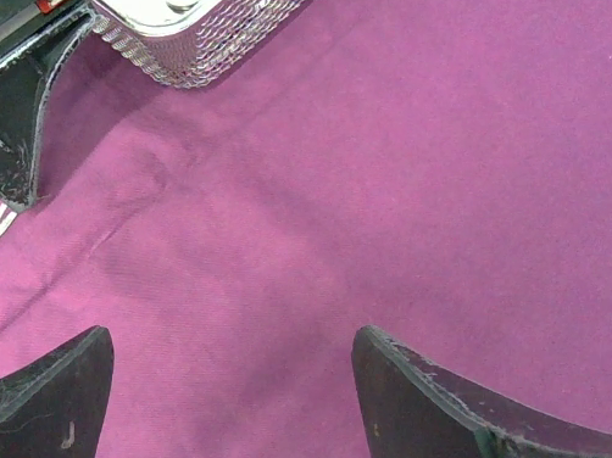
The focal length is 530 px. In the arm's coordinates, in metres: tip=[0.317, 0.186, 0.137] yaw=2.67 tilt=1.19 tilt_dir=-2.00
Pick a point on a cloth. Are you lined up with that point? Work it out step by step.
Cloth: at (454, 176)
Spot straight below the gripper: (260, 385)
Offset right in the image ≈ 0.110 m
Offset up in the image ≈ 0.112 m
Image right, in the arm's axes = (cos(yaw), sin(yaw)) = (cos(2.67), sin(2.67)) = (-0.891, 0.454)
Image up, in the arm's axes = (-sin(yaw), cos(yaw)) = (-0.454, -0.891)
Move = offset right · image right + offset up · image up = 0.110 · (-0.891, 0.454) + 0.112 · (-0.454, -0.891) = (-0.149, -0.050) m
Target = tip + move = (0.317, 0.186) + (-0.149, -0.050) = (0.168, 0.136) m
Distance to move = √((-0.149)² + (-0.050)²) = 0.157 m
Lined up (within 0.02 m)? 0.157 ≥ 0.02, so no
